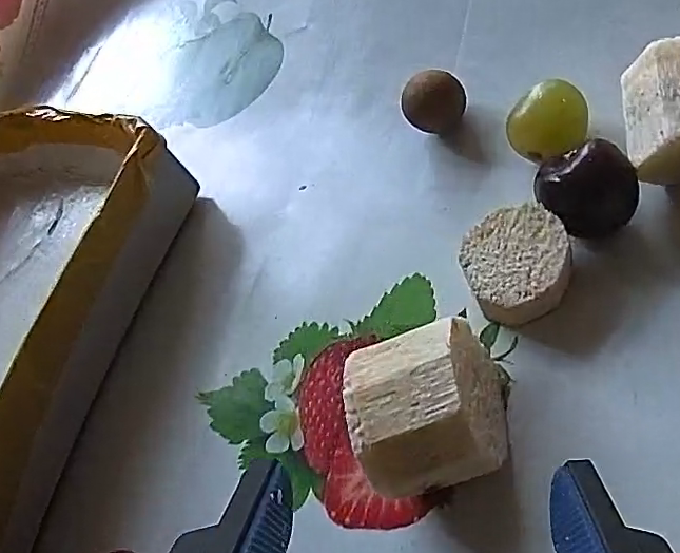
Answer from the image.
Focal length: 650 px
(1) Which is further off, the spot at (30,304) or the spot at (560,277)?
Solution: The spot at (30,304).
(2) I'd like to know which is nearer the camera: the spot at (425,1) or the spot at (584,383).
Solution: The spot at (584,383).
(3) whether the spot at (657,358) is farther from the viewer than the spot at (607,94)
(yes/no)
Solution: No.
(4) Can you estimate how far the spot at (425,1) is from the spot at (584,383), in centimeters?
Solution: Approx. 16.2 centimetres.
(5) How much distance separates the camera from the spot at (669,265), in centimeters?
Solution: Approx. 15.8 centimetres.
